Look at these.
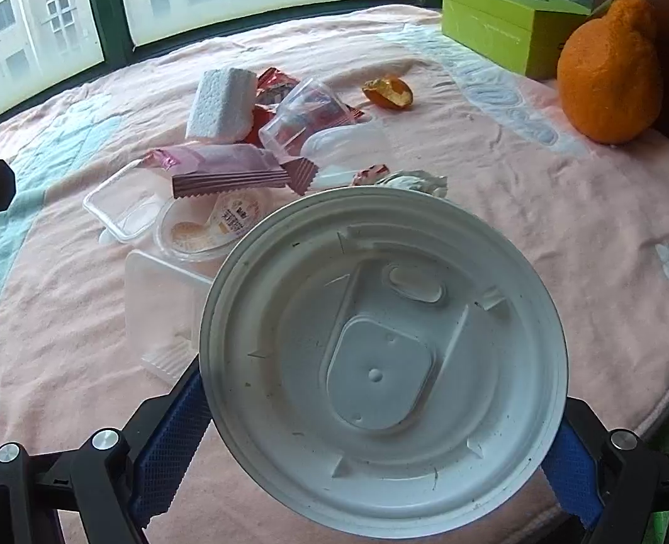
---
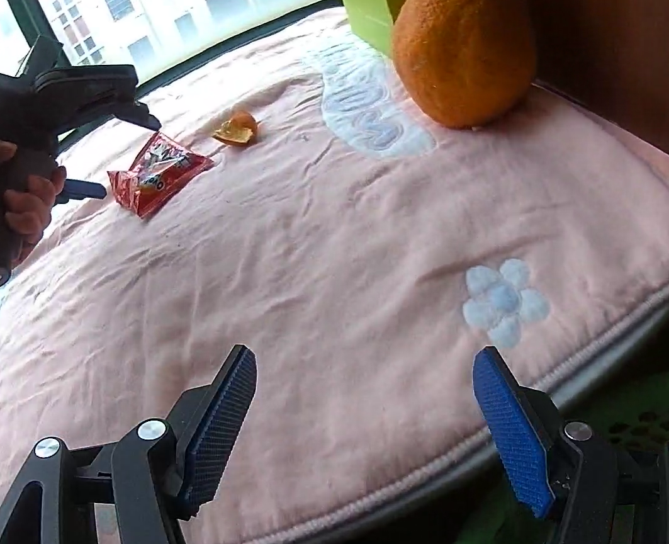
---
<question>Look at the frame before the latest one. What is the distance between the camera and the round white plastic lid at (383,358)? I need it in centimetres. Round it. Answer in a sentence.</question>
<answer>The depth is 10 centimeters.</answer>
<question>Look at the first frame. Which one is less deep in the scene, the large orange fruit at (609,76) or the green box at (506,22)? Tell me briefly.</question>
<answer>Should be the large orange fruit.</answer>
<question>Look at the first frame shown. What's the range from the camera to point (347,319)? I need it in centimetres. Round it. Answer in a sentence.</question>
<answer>It's about 10 centimeters away.</answer>
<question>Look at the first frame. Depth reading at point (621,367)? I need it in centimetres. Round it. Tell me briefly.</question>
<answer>15 centimeters, roughly.</answer>
